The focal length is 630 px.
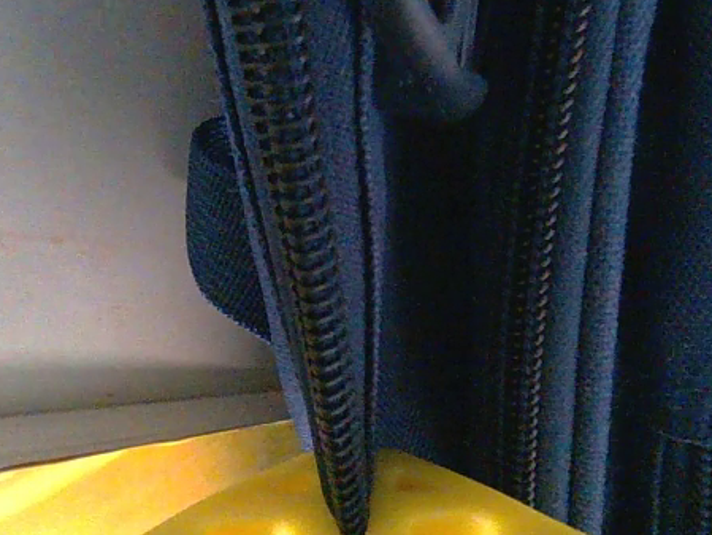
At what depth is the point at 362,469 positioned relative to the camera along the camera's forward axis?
7.5cm

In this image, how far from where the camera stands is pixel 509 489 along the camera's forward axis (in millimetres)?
91

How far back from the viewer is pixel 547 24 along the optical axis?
0.074 m

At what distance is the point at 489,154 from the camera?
8.5 centimetres

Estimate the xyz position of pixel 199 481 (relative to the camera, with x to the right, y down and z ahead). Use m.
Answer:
(-0.039, 0.054, 0.156)

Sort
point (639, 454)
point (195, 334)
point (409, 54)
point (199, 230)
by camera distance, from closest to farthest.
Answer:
point (409, 54) → point (639, 454) → point (199, 230) → point (195, 334)

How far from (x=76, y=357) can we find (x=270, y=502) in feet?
0.249

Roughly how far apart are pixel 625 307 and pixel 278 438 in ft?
0.370

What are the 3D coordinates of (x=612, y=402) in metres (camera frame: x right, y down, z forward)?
(0.039, 0.020, 0.095)

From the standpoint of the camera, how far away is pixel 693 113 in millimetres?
84

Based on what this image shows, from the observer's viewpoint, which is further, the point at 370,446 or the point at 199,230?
the point at 199,230

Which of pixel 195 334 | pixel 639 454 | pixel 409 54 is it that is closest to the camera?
pixel 409 54

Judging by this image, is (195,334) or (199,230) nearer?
(199,230)

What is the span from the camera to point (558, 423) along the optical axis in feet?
0.288

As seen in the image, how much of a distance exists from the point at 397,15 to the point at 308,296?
32 mm

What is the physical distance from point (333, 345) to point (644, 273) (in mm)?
51

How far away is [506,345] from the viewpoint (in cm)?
8.7

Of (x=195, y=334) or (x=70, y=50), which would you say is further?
(x=195, y=334)

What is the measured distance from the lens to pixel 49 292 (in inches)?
4.81

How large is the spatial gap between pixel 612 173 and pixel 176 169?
0.296 feet

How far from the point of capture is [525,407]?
0.287 feet

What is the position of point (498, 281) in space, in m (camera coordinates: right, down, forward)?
(0.020, 0.002, 0.086)
